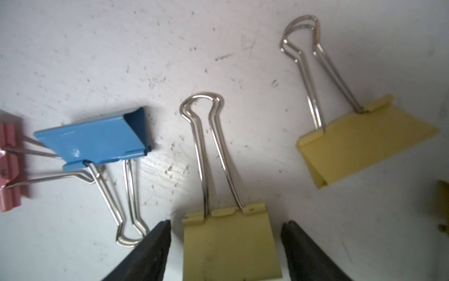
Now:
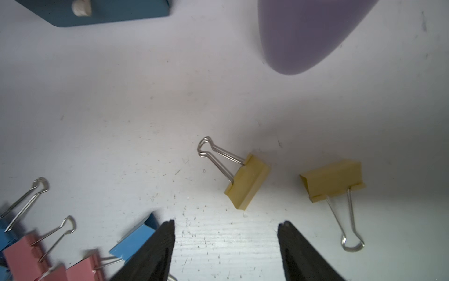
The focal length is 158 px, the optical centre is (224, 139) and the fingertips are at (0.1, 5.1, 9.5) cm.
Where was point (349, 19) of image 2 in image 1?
out of view
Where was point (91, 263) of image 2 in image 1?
[1, 136]
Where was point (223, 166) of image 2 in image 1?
[316, 93]
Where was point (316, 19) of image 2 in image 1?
out of view
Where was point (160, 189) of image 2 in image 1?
[174, 73]
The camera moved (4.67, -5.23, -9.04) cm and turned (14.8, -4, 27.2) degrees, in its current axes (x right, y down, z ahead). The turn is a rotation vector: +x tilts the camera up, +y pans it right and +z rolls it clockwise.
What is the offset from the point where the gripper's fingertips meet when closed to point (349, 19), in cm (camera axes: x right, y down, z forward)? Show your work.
Match in image 1: out of view, so can't triangulate
Depth by eye: about 9.6 cm
Right of the camera: about 7.6 cm
Down from the camera: about -6.8 cm
Offset = (right, down, depth) - fingertips = (7.6, -6.8, 9.6) - (0.1, 5.1, 9.5) = (7.5, -11.9, 0.1) cm
Between the fingers? no
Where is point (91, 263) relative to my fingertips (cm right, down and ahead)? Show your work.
Match in image 1: (1, 136)
Lens distortion: small
With the camera's turn undone = (1, 136) rotated by (-14.8, 4, -27.2) degrees = (41, 278)
Shift in x = 41 - 91 = -50 px
Pixels from centre = 41 - 224 = -183 px
Depth = (focal length * move right - pixels from centre * move ahead) / shift = (158 * 4.67 - (-183) * (-9.04)) / (-50) = (737.86 - 1654.32) / (-50) = -916.46 / (-50) = 18.3 cm
Right of the camera: about -15.6 cm
Down from the camera: about 13.5 cm
Offset = (right, down, depth) - fingertips = (-15.6, 13.5, 18.3) - (0.1, 5.1, 9.5) = (-15.7, 8.4, 8.8) cm
Between the fingers? no
